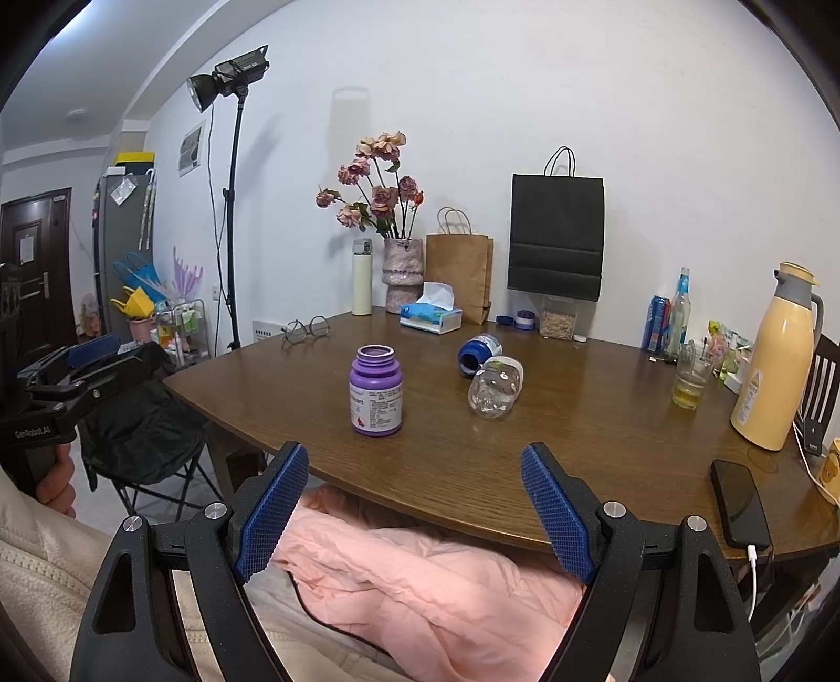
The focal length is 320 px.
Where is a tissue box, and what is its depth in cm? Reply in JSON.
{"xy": [418, 316], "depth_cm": 82.5}
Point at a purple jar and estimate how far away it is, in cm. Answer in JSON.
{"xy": [374, 375], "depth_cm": 35.4}
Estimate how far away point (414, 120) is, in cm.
89.0
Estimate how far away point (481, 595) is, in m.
0.20
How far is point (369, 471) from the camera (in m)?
0.31
